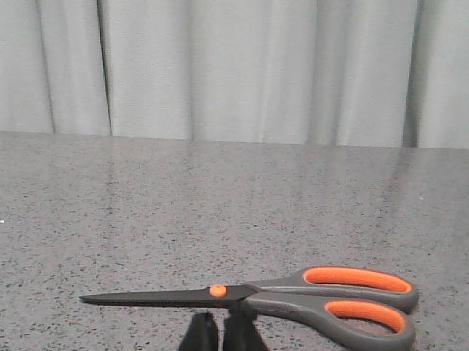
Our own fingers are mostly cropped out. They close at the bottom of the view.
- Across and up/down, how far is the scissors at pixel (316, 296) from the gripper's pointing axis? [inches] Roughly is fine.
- Right: 2 inches, down: 3 inches.
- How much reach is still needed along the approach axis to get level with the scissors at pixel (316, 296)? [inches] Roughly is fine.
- 6 inches.
